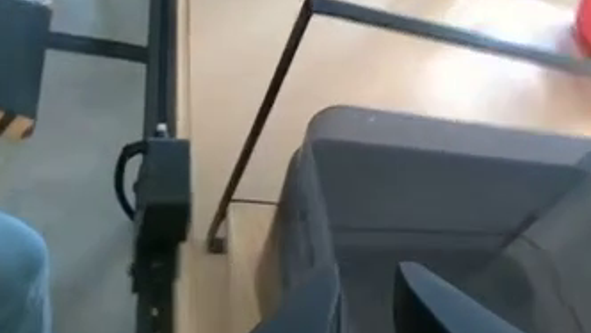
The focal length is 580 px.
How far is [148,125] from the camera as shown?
0.41m

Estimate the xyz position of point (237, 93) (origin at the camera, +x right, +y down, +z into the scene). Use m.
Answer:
(-0.044, -0.056, 0.454)

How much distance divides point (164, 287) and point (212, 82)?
0.18 m

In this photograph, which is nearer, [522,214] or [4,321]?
[522,214]

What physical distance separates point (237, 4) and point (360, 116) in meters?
0.31

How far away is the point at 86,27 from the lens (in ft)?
5.42

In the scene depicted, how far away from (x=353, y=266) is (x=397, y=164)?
0.268ft

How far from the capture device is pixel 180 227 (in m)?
0.33

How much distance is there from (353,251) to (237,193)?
10.4 centimetres

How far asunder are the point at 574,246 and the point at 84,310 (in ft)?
3.46

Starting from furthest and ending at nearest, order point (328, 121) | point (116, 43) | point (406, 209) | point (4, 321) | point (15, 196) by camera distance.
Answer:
point (116, 43)
point (15, 196)
point (4, 321)
point (406, 209)
point (328, 121)

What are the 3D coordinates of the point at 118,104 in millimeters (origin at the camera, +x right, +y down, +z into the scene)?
(-457, -160, 1535)

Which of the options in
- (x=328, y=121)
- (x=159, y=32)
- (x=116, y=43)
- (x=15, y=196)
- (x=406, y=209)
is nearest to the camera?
(x=328, y=121)

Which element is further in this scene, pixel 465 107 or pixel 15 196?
pixel 15 196

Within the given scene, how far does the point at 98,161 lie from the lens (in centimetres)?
140.6

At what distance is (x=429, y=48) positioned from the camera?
0.58m

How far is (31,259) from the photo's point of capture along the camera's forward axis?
0.57 meters

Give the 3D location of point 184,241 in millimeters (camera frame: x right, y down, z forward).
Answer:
(-64, 44, 339)

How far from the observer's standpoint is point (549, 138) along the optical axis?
29.7cm

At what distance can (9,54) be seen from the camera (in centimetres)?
149.7

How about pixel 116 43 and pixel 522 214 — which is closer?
pixel 522 214

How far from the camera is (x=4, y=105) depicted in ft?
4.57

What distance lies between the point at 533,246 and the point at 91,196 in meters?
1.17
